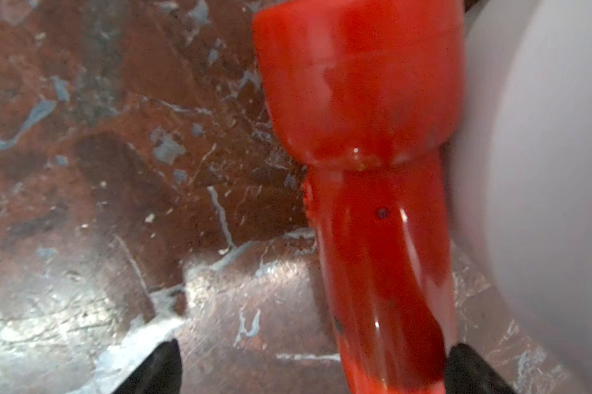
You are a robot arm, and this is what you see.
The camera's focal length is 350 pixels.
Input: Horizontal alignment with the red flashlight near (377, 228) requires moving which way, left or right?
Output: right
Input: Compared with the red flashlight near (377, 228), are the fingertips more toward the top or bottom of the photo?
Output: bottom
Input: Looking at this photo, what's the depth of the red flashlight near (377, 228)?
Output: 3.0 inches
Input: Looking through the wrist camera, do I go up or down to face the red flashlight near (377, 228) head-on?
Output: up
